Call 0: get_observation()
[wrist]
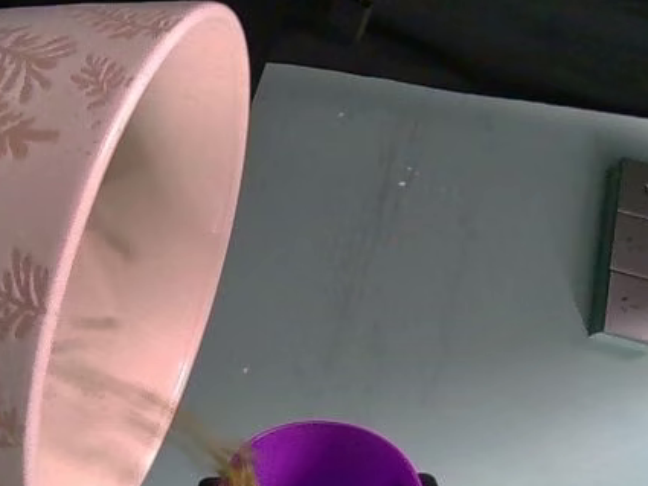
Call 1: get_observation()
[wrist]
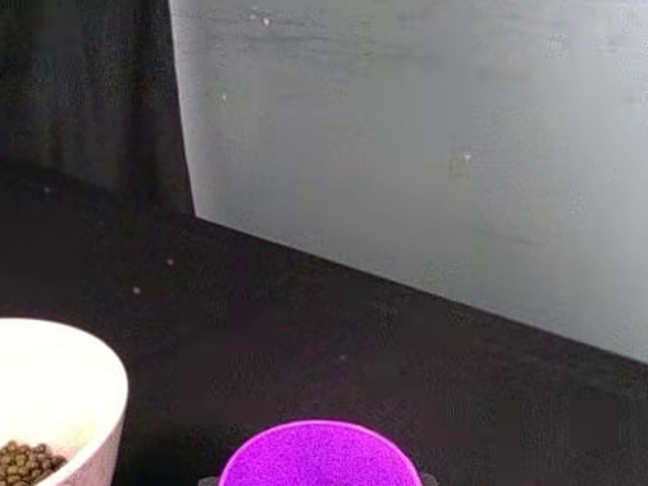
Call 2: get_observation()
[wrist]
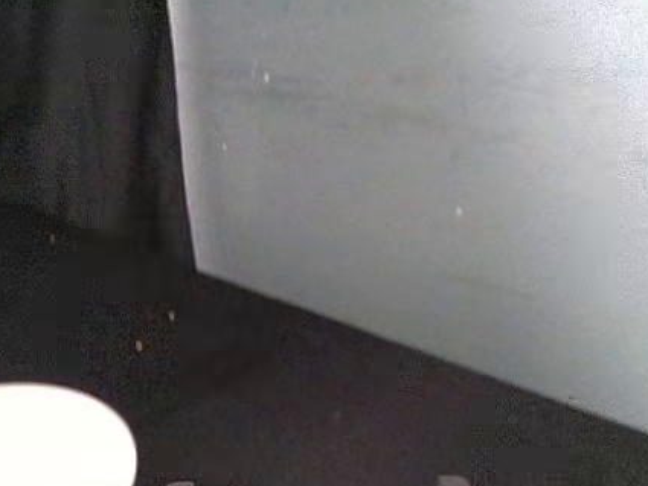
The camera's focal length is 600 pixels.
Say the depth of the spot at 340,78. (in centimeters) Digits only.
82
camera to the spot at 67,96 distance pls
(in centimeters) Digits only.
90
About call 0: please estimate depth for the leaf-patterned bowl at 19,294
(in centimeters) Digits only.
8
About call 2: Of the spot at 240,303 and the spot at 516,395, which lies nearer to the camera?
spot at 516,395
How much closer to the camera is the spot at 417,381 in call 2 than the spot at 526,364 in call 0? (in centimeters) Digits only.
35
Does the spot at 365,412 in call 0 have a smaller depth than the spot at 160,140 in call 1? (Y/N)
Y
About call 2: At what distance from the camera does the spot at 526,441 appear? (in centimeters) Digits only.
40
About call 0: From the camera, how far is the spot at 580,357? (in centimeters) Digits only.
82
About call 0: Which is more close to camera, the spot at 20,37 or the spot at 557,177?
spot at 20,37
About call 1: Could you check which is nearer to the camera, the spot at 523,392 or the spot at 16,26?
spot at 523,392
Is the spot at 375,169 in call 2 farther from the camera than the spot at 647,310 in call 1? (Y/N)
Y
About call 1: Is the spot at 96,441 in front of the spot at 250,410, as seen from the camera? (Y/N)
Y
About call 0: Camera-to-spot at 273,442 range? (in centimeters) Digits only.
15
